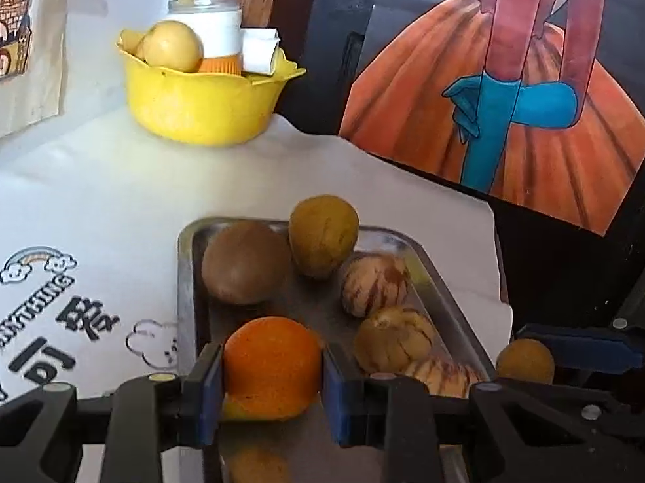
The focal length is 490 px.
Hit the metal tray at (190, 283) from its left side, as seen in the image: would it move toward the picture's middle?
yes
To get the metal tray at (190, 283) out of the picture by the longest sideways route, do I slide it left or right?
right
